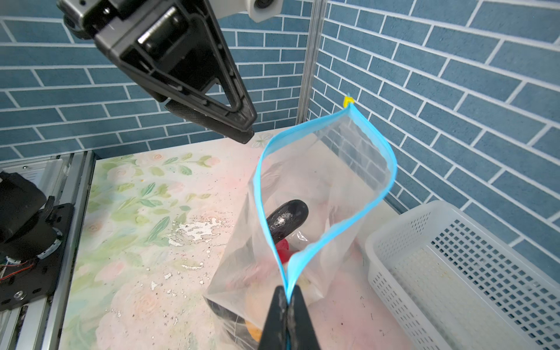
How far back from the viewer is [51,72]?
17.72 inches

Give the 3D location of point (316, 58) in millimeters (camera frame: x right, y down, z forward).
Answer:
(118, -428, 723)

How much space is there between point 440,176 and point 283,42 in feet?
1.954

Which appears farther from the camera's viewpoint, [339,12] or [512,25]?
[339,12]

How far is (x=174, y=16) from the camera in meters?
0.102

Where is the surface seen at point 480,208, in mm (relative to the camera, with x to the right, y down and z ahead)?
(407, 49, 410)

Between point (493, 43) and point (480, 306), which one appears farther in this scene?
point (480, 306)

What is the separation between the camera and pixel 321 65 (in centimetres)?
71.0

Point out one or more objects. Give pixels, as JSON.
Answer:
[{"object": "zipper", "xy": [257, 197]}]

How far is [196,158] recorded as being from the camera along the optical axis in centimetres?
60.6

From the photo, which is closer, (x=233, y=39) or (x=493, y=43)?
(x=493, y=43)

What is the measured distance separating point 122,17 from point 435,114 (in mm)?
543

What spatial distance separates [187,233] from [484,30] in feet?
2.196

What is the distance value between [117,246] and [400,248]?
1.915ft

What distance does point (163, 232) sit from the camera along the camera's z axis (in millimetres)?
427

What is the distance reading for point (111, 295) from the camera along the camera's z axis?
33.7cm

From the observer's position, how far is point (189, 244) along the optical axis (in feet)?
1.361

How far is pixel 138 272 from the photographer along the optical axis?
1.199 ft
